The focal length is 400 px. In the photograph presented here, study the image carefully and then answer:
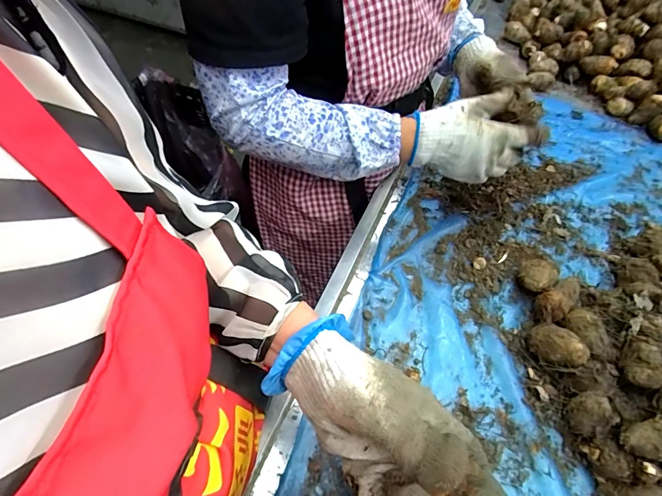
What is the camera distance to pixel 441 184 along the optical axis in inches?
25.55

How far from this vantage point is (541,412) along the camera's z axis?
1.433 feet

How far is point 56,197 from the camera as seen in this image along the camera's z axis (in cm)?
17.4

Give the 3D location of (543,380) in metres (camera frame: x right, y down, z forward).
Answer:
(0.242, 0.151, 0.451)

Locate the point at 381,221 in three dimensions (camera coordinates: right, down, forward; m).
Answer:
(0.076, -0.040, 0.594)

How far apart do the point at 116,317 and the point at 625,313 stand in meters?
0.528

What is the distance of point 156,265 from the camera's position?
8.66 inches

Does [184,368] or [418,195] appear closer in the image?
[184,368]

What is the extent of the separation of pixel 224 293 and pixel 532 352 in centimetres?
36.2

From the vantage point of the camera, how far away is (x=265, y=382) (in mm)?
297

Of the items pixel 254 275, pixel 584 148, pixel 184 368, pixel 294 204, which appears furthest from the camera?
pixel 584 148

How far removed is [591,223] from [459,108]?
32.0cm

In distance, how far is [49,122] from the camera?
17.6cm

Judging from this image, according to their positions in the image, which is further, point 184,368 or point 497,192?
point 497,192

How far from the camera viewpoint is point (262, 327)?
29.9cm

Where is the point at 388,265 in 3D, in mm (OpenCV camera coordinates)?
(79, 25, 547)

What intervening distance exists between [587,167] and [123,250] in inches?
29.23

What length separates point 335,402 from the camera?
0.866 feet

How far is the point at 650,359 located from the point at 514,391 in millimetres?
135

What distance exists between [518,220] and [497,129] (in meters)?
0.195

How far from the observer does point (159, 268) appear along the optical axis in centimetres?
22.2

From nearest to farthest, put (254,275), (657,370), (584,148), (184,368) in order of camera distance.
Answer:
(184,368) → (254,275) → (657,370) → (584,148)

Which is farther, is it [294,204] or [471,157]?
[294,204]
